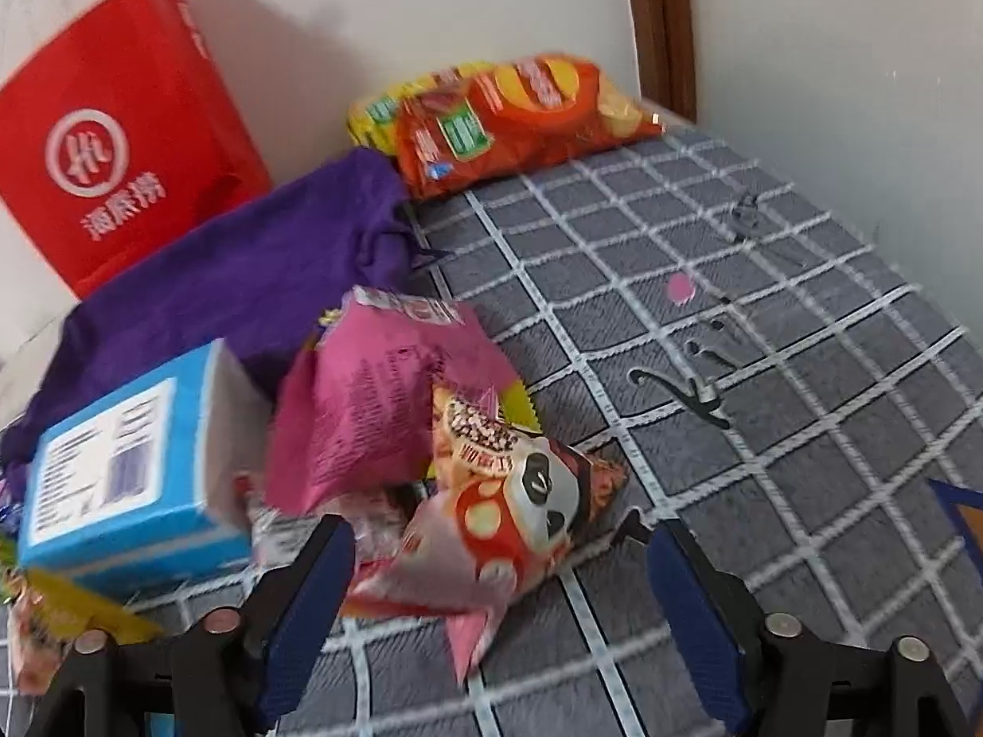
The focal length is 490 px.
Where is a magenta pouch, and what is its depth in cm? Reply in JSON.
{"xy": [370, 403], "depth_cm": 15.8}
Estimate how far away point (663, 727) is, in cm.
12.0
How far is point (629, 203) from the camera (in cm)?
29.1
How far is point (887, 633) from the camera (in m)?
0.116
